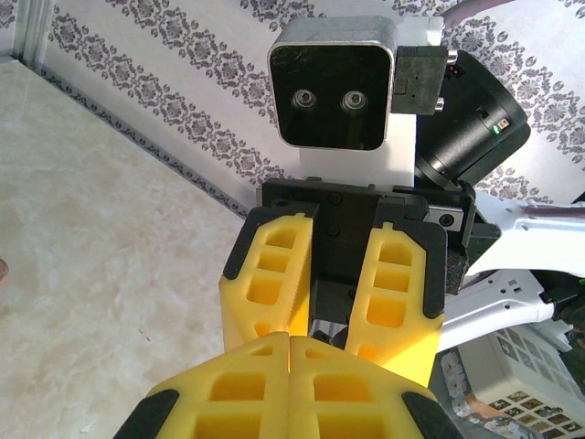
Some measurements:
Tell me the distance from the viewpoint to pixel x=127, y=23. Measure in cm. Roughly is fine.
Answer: 65 centimeters.
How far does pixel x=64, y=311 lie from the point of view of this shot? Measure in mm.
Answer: 415 millimeters.
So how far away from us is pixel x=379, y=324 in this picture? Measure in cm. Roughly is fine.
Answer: 11 centimeters.
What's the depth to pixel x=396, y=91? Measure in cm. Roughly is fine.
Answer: 13 centimeters.
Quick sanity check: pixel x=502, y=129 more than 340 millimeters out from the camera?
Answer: No.
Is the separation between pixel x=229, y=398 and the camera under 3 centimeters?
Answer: No.
